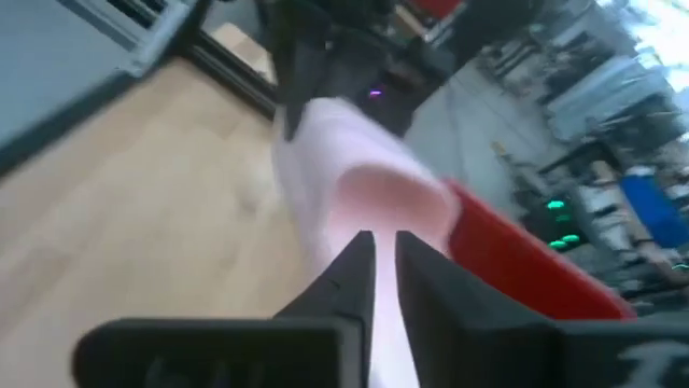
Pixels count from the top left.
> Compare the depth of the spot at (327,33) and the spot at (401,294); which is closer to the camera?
The spot at (401,294).
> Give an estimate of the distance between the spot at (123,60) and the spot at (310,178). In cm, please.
Roughly 45.2 centimeters.
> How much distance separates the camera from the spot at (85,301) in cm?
Roughly 32.5 centimeters.
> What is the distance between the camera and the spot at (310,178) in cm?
Roughly 19.9 centimeters.
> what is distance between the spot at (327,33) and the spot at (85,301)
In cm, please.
Roughly 32.4 centimeters.
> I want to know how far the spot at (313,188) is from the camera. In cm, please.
Roughly 19.5 centimeters.
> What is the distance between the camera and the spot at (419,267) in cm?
Roughly 8.0 centimeters.
